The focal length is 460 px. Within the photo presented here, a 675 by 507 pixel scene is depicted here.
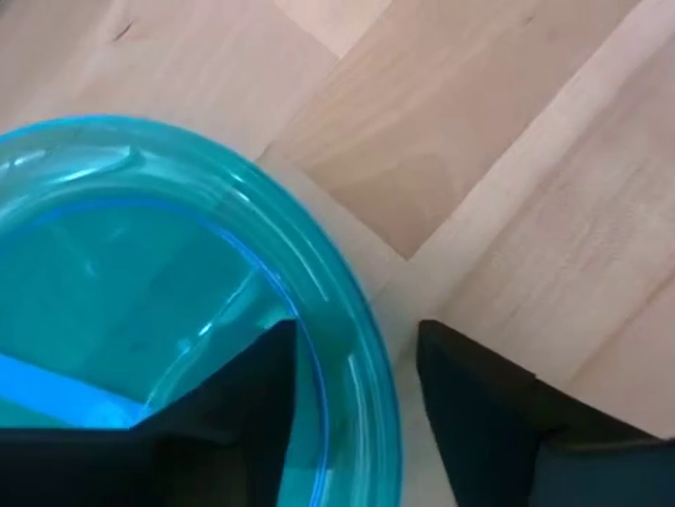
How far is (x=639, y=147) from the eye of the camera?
4.17 inches

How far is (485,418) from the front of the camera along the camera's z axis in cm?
7.3

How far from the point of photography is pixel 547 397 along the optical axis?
7.0cm

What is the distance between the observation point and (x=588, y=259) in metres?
0.106

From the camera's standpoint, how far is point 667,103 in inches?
4.17

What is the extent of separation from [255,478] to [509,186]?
8.4cm

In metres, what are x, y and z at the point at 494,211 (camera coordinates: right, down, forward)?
(0.037, -0.010, 0.109)

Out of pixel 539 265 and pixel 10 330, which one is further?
pixel 10 330

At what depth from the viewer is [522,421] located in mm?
64

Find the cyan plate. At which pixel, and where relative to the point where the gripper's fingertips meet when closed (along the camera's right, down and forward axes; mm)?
(100,296), offset (-72, -8, 17)

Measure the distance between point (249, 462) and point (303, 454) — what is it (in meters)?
0.057

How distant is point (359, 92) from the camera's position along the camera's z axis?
4.56 inches

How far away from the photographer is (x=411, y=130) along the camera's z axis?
0.113 m

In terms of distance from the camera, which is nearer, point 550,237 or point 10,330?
point 550,237

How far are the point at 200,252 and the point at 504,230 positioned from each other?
0.078 metres

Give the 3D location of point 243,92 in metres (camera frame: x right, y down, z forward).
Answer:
(-0.025, -0.043, 0.120)

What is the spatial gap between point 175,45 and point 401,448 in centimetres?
12.1
